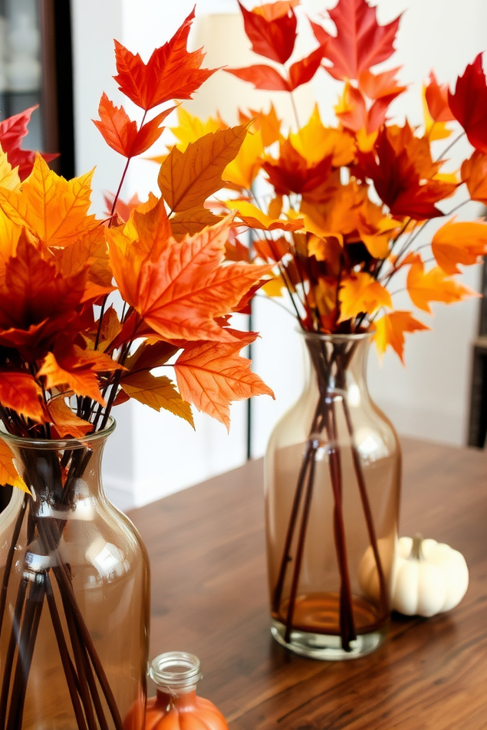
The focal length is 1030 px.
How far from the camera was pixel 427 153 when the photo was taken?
843 mm

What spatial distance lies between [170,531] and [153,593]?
17cm

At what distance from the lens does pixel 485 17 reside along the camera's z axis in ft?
11.1

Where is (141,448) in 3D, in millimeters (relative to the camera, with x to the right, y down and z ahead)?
(-312, 254, 3151)

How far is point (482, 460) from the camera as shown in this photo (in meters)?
1.60

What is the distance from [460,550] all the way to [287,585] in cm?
32

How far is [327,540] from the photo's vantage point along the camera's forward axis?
0.99 m

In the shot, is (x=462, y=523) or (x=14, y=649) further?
(x=462, y=523)

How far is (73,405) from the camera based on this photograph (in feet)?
2.35

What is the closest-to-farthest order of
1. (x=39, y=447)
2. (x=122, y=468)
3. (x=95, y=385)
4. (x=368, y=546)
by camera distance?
(x=95, y=385) < (x=39, y=447) < (x=368, y=546) < (x=122, y=468)

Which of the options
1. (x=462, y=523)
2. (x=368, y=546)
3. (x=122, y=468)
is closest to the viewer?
(x=368, y=546)

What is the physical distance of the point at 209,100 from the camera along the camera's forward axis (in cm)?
245

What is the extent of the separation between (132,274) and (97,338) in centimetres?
6

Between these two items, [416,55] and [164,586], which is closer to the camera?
[164,586]

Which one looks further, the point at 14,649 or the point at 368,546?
the point at 368,546

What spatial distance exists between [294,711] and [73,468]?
0.36 m

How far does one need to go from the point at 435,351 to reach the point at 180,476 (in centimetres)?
105

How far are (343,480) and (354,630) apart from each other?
0.15 meters

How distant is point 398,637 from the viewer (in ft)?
3.45

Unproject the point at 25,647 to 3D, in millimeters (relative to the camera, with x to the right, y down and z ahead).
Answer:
(-148, 192, 701)

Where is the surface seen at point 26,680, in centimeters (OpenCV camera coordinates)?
(-15, 22, 71)

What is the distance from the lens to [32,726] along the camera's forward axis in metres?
0.73

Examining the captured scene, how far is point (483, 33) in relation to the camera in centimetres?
341
